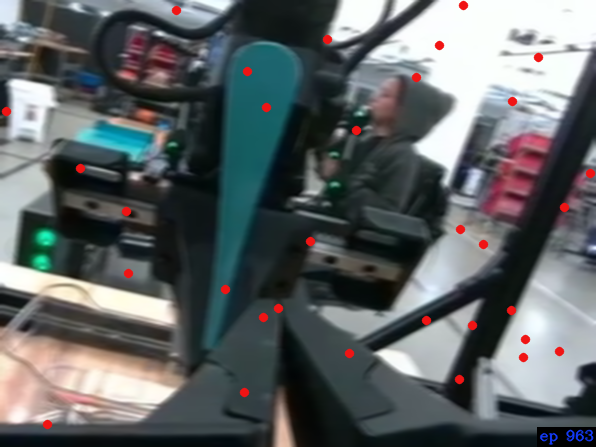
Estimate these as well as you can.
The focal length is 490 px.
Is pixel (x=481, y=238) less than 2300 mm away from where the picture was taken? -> No
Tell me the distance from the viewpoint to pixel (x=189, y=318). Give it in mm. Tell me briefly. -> Somewhere near 192 mm.
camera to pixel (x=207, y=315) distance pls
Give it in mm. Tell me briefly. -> 192 mm, roughly.
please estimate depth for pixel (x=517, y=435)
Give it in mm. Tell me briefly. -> 37 mm or so.
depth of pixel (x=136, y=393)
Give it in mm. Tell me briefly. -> Maybe 571 mm.
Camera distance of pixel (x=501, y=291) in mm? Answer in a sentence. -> It's 691 mm away.
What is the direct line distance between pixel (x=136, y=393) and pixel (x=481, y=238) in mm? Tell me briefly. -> Close to 5223 mm.
